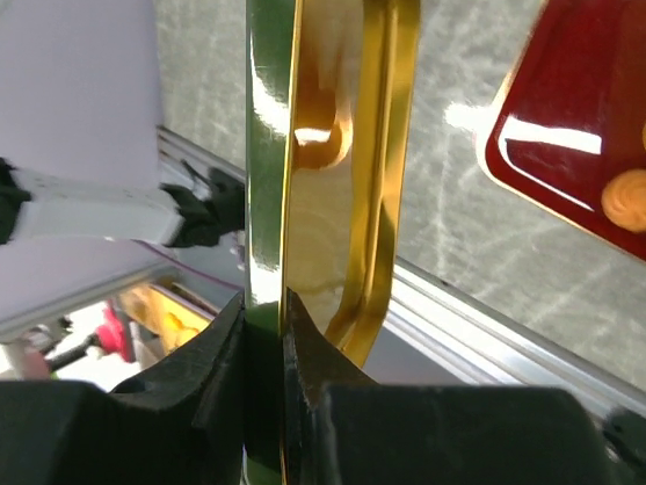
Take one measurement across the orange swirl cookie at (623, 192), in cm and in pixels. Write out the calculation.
Actual size ≈ 3.7 cm
Endpoints: (623, 173), (623, 227)
Size in pixels = 227 - 173 = 54 px
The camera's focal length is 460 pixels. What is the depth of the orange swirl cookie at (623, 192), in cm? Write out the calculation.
Depth = focal length × actual size / size in pixels = 460 × 3.7 / 54 = 31.5 cm
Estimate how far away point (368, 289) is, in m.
0.24
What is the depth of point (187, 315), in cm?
91.4
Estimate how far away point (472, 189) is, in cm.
40.5
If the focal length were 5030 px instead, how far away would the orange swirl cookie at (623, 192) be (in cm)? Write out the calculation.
Depth = focal length × actual size / size in pixels = 5030 × 3.7 / 54 = 344.6 cm
